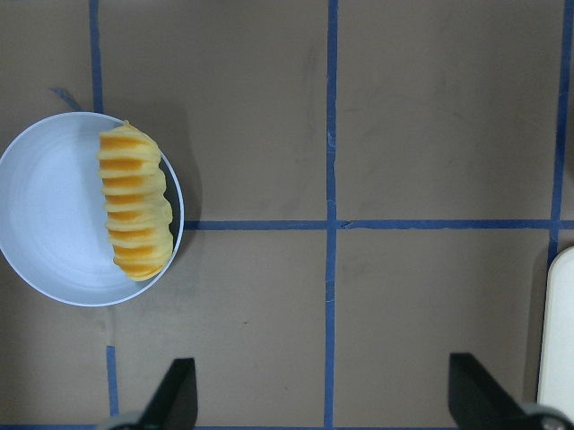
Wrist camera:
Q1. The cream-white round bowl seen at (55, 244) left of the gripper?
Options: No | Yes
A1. Yes

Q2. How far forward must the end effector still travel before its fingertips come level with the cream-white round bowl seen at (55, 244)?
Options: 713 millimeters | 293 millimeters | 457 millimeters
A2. 293 millimeters

